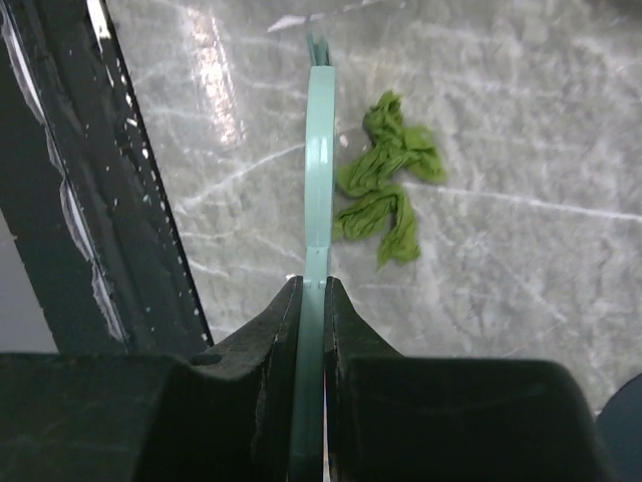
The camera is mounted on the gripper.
the surface at [94, 225] camera range (cm):
29
farther from viewpoint the surface at [455, 250] vs the surface at [195, 454]:
surface at [455, 250]
the surface at [273, 275] range from camera (cm):
29
sensor-to-surface at [624, 254] distance (cm):
29
